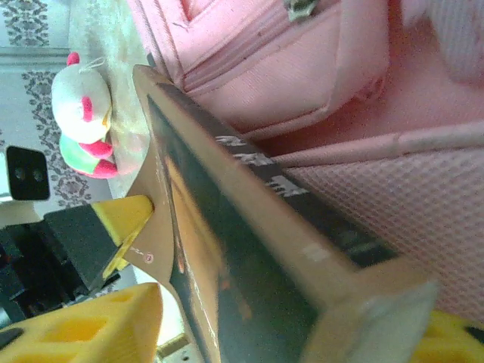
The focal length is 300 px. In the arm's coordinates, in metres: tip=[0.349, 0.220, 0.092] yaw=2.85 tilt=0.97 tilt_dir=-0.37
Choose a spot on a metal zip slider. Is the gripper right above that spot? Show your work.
Metal zip slider: at (305, 10)
Going straight down, the gripper lands at: (303, 266)
Offset right in the picture ~ -0.006 m
Offset up in the picture ~ 0.082 m
Picture right, in the arm's axes = (cos(yaw), sin(yaw)) = (cos(2.85), sin(2.85)) = (-0.958, 0.287)
Picture up, in the arm's axes = (-sin(yaw), cos(yaw)) = (-0.287, -0.958)
Move = offset right * picture right + offset up * picture up = -0.006 * (-0.958, 0.287) + 0.082 * (-0.287, -0.958) = (-0.018, -0.080) m
Target = tip + move = (0.349, 0.220) + (-0.018, -0.080) = (0.331, 0.140) m
Length of the move = sqrt((-0.018)**2 + (-0.080)**2) = 0.082 m
Lined up (within 0.02 m)? 0.082 >= 0.02, so no
